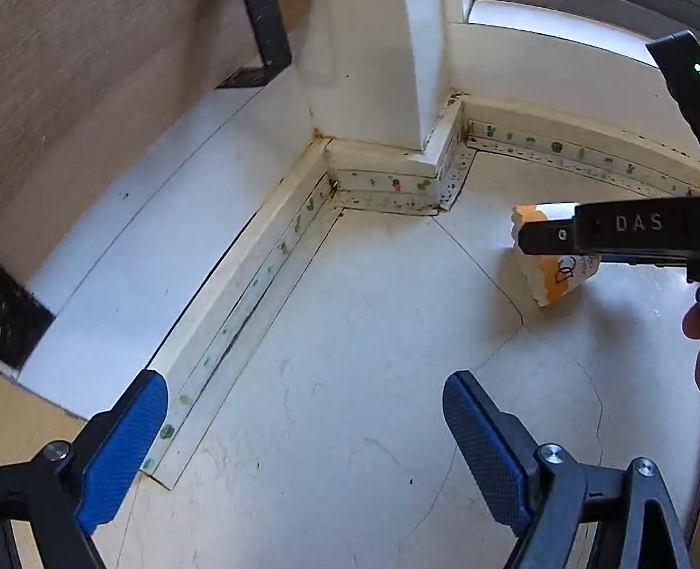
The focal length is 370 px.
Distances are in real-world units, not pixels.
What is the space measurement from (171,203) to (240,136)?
0.062m

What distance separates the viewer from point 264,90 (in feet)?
0.688

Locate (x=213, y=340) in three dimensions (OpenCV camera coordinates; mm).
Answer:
(-81, 34, 212)

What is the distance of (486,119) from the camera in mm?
294

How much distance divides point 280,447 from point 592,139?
1.107 ft

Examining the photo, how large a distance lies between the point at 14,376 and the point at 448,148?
0.315 meters

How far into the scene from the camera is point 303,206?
0.267 m

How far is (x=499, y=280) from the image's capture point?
228 millimetres

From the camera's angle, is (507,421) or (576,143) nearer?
(507,421)

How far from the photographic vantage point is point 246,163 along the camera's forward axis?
0.217 meters

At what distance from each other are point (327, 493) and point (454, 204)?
0.214 metres

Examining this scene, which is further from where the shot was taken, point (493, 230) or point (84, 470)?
point (493, 230)

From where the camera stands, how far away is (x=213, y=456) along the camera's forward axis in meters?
0.188

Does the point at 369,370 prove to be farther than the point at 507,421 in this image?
Yes

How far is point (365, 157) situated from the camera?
0.265 meters

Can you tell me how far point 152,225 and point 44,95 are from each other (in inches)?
4.05

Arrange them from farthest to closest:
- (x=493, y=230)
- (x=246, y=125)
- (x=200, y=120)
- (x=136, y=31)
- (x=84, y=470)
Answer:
(x=493, y=230) → (x=246, y=125) → (x=200, y=120) → (x=136, y=31) → (x=84, y=470)

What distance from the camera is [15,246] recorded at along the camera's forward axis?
78mm

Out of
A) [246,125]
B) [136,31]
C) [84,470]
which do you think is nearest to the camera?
[84,470]

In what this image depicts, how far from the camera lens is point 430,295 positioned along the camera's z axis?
0.230 m

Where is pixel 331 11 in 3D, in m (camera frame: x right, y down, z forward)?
(-0.005, -0.167, 0.184)

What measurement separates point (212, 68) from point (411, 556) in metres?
0.246

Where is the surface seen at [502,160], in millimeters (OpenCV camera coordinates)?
(136, -105, 293)
